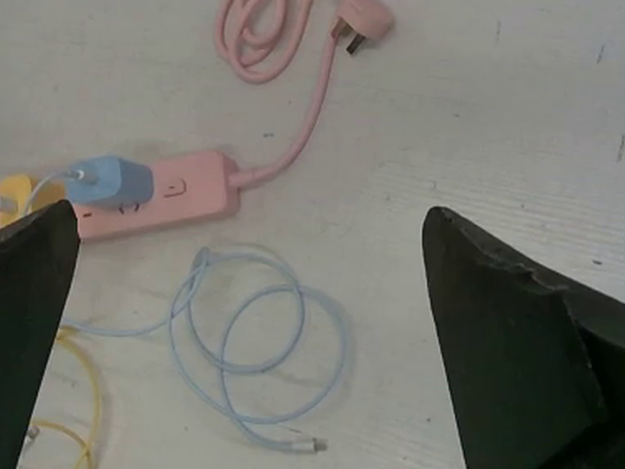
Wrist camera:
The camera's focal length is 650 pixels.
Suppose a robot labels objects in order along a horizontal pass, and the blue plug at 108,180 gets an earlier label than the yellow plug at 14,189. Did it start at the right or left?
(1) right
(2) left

1

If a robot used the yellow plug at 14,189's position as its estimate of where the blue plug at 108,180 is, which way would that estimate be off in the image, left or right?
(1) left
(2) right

1

